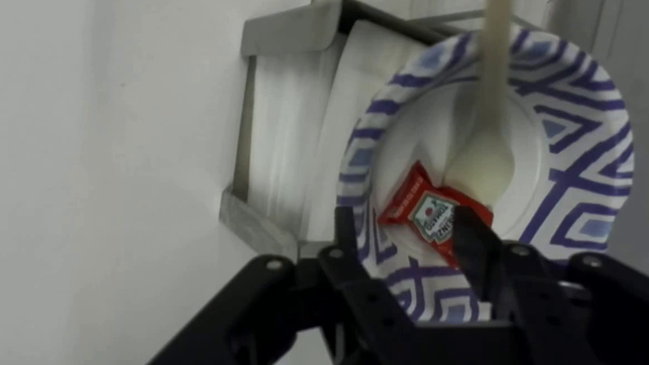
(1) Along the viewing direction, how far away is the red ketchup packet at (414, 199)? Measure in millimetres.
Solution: It's 205 millimetres away.
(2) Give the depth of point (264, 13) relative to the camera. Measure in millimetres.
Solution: About 276 millimetres.
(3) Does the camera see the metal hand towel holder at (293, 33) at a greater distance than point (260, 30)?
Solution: no
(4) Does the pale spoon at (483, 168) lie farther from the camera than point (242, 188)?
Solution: no
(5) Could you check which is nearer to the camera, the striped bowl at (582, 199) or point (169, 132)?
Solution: It's the striped bowl at (582, 199).
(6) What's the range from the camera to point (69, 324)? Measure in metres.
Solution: Approximately 0.255 metres.
